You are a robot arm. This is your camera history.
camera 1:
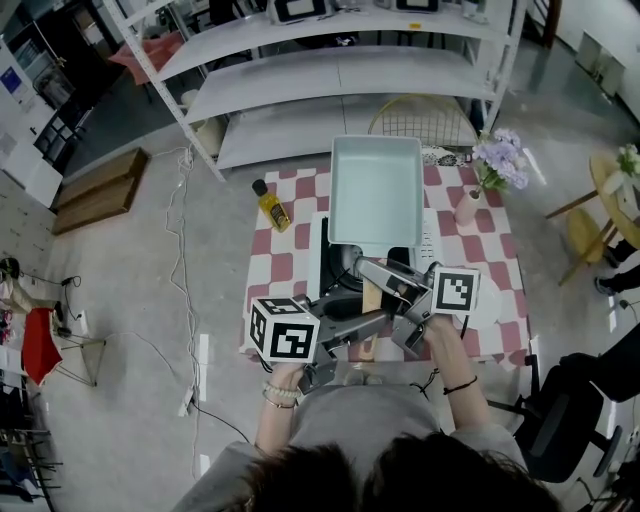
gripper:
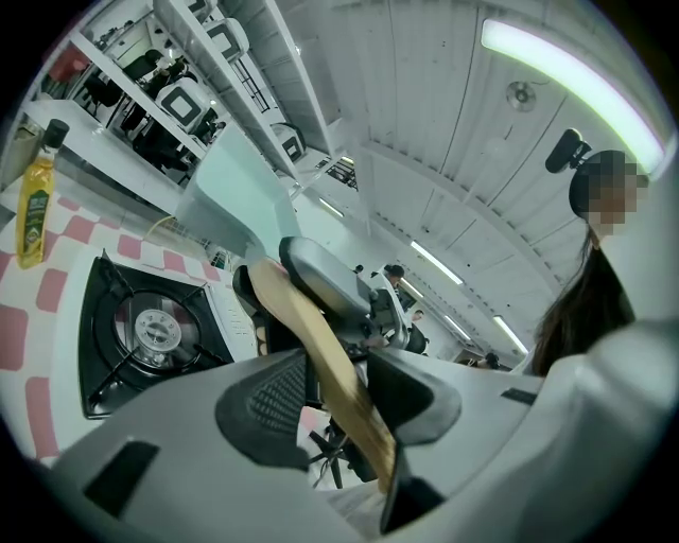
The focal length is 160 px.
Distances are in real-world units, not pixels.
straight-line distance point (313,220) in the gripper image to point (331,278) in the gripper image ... 17.0 ft
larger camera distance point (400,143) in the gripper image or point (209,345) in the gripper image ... point (400,143) in the gripper image
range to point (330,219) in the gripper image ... 16.1 ft
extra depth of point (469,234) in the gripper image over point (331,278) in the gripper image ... 6.5 ft
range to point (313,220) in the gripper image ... 16.2 ft
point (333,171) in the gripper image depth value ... 15.4 ft
